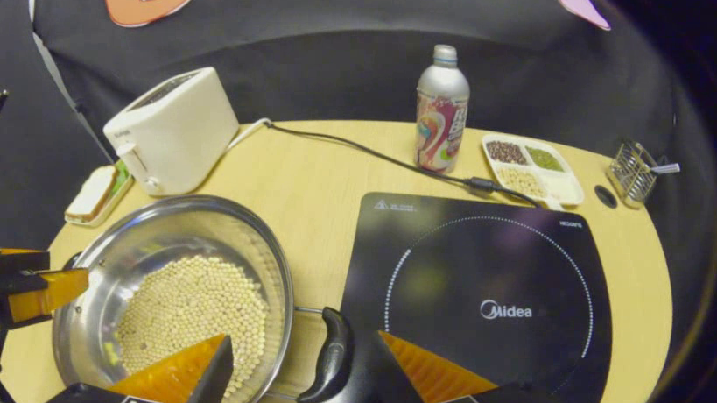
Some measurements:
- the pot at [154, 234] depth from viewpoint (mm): 238
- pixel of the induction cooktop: [486, 260]
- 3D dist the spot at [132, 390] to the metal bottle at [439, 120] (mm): 376
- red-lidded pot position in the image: red-lidded pot not found
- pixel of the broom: not visible
